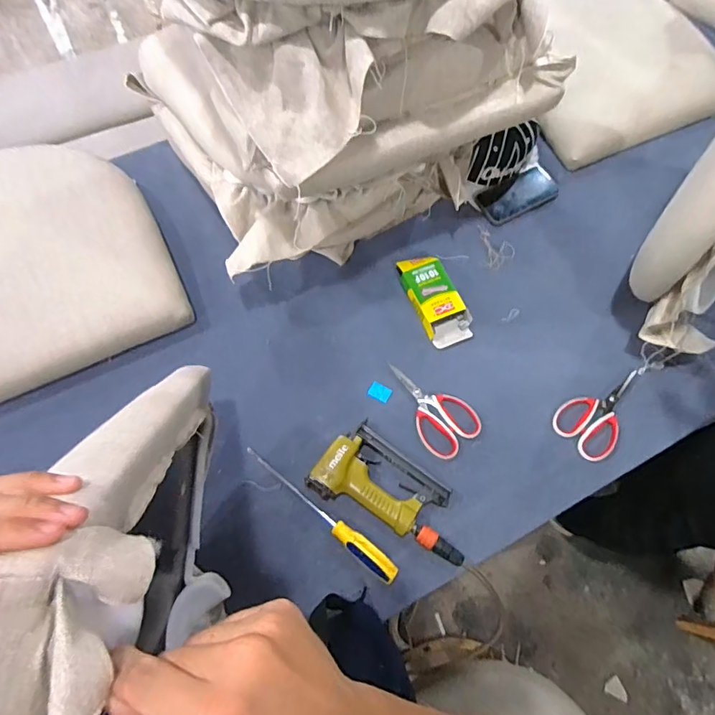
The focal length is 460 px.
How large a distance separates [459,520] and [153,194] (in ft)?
2.71

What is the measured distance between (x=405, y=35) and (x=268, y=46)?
0.496 feet

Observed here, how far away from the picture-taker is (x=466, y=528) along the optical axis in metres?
0.72

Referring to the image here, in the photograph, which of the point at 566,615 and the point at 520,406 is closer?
the point at 520,406

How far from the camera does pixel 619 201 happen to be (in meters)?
0.94

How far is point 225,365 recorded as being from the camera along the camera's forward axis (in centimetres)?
82.3

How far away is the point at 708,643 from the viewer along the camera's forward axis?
1.30 m

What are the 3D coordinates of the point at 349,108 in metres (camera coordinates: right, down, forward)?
(-0.009, -0.286, 0.534)

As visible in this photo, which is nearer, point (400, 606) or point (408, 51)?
point (408, 51)

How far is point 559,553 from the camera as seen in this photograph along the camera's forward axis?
141.0 centimetres

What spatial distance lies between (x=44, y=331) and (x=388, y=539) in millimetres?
649

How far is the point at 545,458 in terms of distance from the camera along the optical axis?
749 mm

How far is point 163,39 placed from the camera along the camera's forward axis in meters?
0.80

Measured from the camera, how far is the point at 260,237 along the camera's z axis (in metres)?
0.73

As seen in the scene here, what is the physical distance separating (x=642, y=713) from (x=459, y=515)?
3.695ft

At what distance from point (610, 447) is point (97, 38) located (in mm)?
2651

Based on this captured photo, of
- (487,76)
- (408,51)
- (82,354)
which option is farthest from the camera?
(82,354)

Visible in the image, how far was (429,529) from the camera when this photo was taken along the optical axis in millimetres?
693

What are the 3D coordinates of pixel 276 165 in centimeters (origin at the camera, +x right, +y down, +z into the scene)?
(-10.1, -24.1, 58.2)

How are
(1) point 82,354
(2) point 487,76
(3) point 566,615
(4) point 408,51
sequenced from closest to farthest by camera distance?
(4) point 408,51 → (2) point 487,76 → (1) point 82,354 → (3) point 566,615

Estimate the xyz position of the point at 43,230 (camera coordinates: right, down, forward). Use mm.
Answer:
(-549, -222, 811)

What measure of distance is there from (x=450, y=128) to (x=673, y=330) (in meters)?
0.47

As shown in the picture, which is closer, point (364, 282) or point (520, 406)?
point (520, 406)
